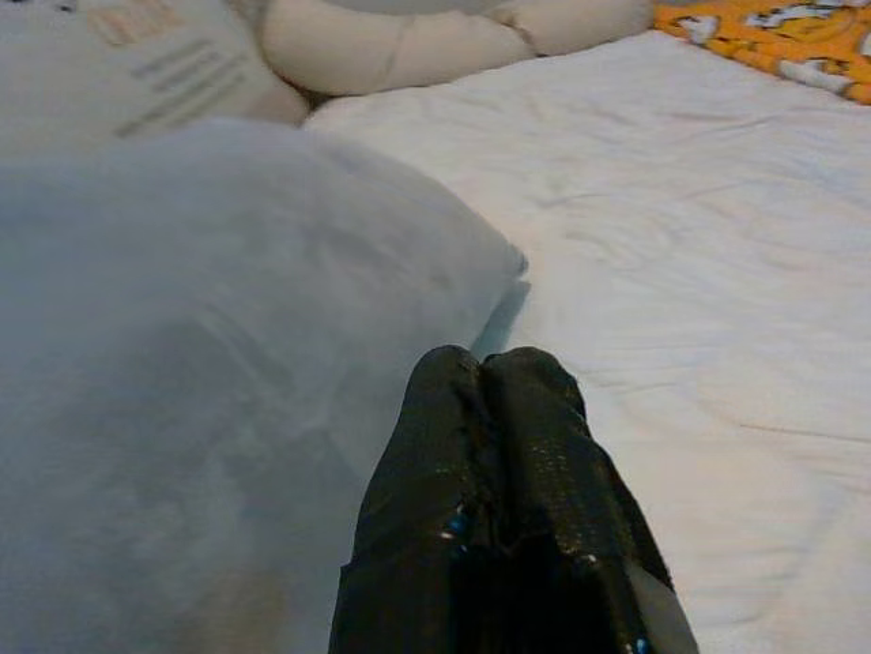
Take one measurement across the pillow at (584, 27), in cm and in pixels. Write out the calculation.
Actual size ≈ 25.0 cm
Endpoints: (513, 27), (648, 27)
Apparent size = 648 - 513 = 135 px
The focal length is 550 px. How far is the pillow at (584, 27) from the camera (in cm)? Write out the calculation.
Depth = focal length × actual size / apparent size = 550 × 25.0 / 135 = 101.9 cm
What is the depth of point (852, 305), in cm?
34.6
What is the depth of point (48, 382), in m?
0.151
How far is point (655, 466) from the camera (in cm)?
27.9
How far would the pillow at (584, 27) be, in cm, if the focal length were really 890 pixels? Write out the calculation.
Depth = focal length × actual size / apparent size = 890 × 25.0 / 135 = 164.8 cm
